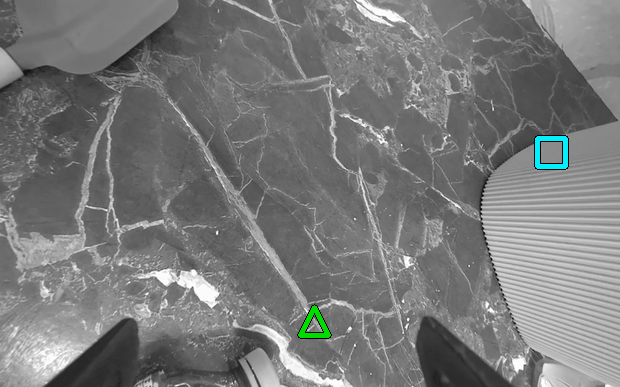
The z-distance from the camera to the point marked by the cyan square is 30.3 cm.
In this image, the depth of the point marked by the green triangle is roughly 22.9 cm.
